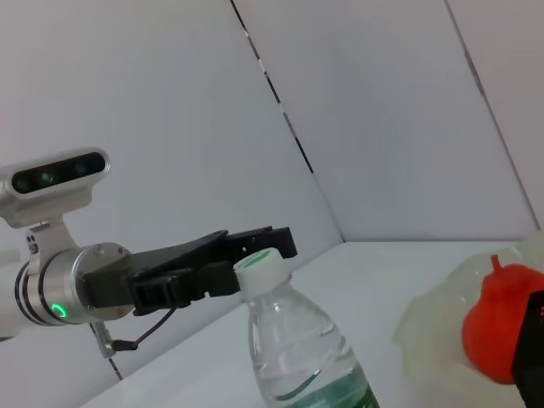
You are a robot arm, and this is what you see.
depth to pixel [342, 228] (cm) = 103
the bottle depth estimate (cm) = 36
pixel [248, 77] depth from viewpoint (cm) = 99
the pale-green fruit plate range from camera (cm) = 52
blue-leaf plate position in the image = no blue-leaf plate in this image
